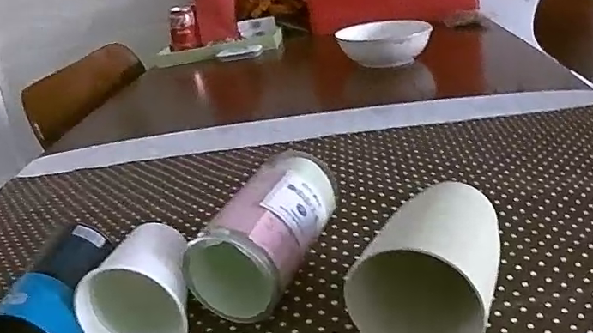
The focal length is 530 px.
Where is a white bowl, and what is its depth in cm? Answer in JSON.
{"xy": [384, 45], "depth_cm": 85.1}
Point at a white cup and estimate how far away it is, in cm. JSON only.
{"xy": [131, 296], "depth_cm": 31.6}
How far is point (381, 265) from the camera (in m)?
0.312
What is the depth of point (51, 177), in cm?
62.3
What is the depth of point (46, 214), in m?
0.525
